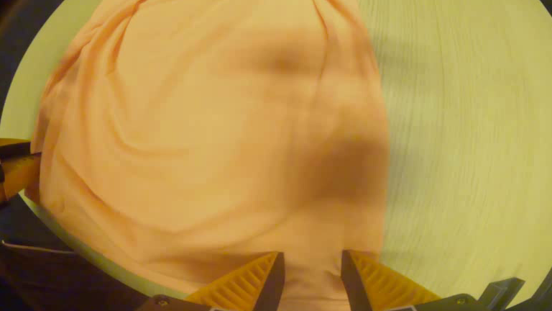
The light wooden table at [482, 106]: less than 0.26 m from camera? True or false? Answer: true
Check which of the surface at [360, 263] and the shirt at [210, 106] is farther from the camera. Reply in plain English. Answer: The farther one is the shirt at [210, 106].
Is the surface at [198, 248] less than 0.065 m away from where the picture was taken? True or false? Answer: false
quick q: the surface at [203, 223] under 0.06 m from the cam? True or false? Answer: false
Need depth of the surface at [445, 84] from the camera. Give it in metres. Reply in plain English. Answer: About 0.120 m from the camera.
